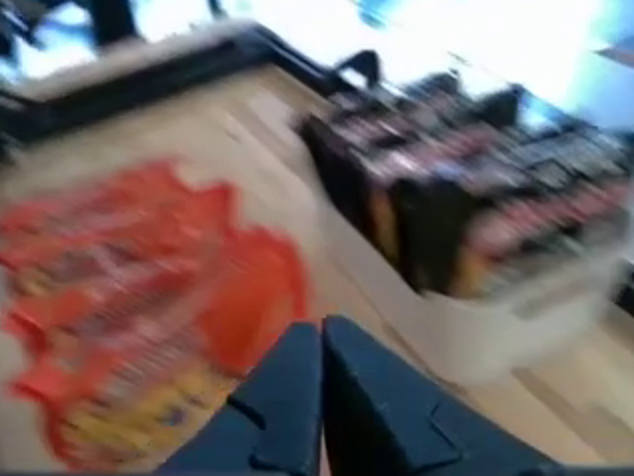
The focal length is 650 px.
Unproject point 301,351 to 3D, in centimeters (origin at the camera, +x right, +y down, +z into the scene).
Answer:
(-0.2, 1.5, 8.8)

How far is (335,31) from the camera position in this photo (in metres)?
2.972

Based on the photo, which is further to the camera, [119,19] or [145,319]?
[119,19]

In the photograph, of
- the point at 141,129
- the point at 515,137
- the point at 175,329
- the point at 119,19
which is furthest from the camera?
the point at 119,19

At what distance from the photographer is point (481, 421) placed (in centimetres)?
7.0

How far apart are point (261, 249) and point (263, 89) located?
17.65 inches

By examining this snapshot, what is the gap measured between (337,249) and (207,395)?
209mm

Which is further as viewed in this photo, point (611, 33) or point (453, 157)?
point (611, 33)

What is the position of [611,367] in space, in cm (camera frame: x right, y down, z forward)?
(17.9, 7.9, 41.3)

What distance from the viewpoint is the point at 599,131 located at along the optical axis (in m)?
0.387

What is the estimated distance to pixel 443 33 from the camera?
284.1 cm

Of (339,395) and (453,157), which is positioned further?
(453,157)

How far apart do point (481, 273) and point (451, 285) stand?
1.7cm

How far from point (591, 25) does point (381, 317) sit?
2734 mm

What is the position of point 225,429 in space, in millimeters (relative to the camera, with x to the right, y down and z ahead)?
(-10, 20, 66)

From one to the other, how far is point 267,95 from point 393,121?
29.7cm

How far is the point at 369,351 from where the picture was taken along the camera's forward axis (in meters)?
0.089

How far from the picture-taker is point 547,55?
2.618 meters

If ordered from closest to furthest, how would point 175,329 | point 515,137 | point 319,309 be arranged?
point 175,329, point 515,137, point 319,309

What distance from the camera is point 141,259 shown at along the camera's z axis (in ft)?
1.069

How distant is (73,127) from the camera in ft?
2.230

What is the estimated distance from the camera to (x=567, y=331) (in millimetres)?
413

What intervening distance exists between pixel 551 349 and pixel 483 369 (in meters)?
0.054
